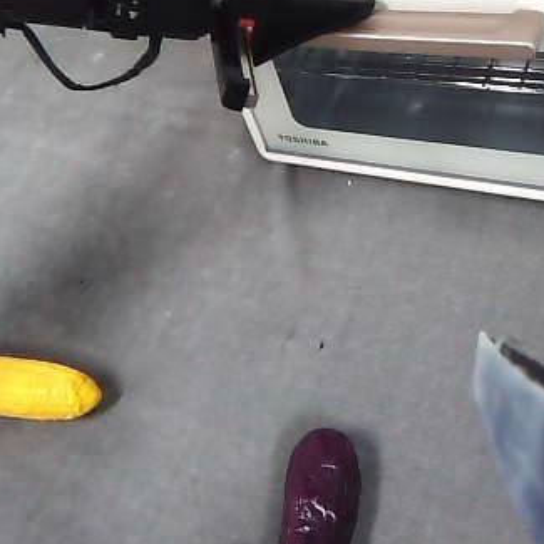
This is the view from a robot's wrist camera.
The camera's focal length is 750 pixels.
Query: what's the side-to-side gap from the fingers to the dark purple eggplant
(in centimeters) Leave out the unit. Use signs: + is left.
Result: -5.2
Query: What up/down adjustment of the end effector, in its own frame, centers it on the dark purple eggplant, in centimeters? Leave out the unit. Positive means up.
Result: -23.4
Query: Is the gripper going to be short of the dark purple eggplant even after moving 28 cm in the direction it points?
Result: no
